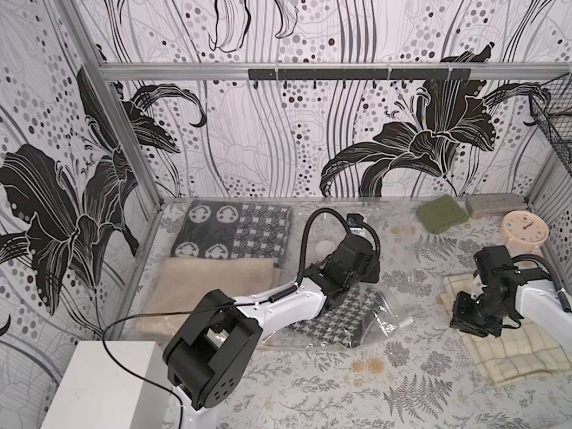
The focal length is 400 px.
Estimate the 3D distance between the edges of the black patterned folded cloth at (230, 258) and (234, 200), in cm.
18.1
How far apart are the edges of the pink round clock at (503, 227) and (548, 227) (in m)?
0.128
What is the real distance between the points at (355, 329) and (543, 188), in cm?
76.2
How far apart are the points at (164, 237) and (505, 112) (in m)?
1.007
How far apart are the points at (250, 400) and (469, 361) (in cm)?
49.7
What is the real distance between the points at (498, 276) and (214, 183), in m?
0.868
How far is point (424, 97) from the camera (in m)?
1.018
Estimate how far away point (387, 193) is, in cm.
126.0
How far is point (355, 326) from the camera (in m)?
0.900
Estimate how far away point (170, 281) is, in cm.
101.3
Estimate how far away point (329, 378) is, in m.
0.887
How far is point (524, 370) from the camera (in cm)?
83.9
